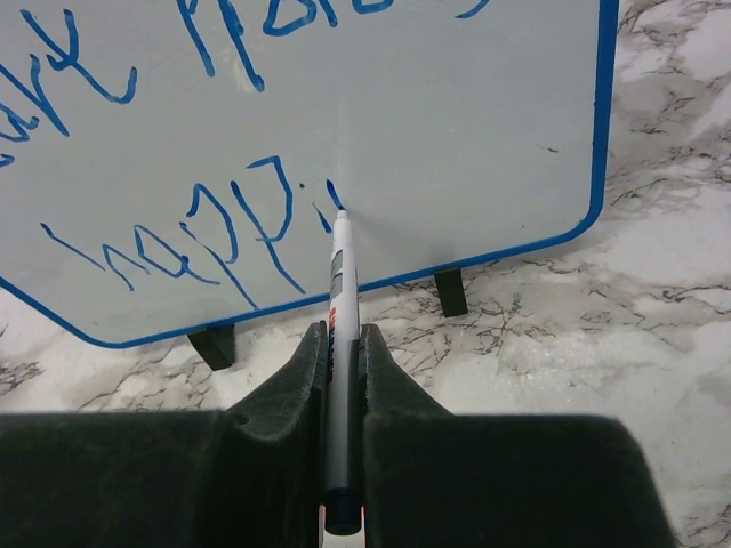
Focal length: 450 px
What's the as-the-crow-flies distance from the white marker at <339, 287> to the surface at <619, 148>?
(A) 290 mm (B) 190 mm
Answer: B
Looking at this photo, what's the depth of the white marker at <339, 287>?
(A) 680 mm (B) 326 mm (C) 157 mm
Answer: C
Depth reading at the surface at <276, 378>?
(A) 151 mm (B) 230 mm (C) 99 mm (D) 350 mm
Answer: C
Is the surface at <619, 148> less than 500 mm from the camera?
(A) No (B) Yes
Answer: B
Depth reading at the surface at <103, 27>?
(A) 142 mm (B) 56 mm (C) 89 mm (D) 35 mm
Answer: A
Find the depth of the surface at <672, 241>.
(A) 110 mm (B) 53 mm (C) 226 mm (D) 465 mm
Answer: C
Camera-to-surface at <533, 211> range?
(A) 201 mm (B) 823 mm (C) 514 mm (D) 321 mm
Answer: A
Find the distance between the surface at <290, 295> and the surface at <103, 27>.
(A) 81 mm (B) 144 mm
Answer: B
